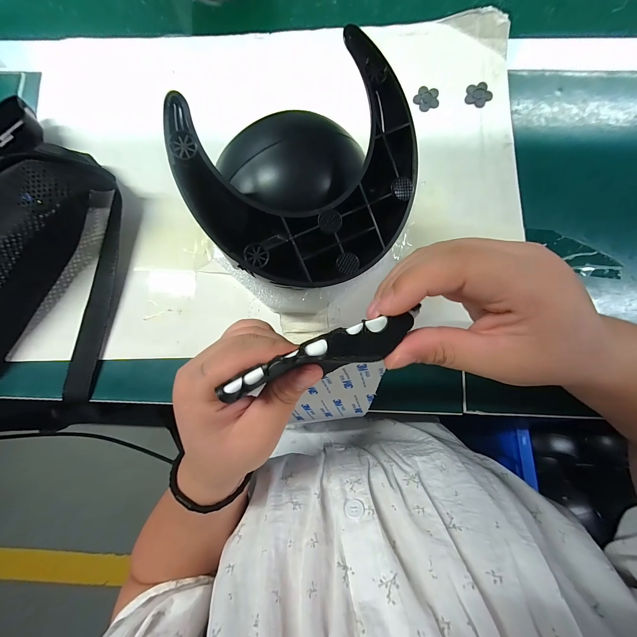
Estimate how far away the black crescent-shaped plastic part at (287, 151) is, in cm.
13.5
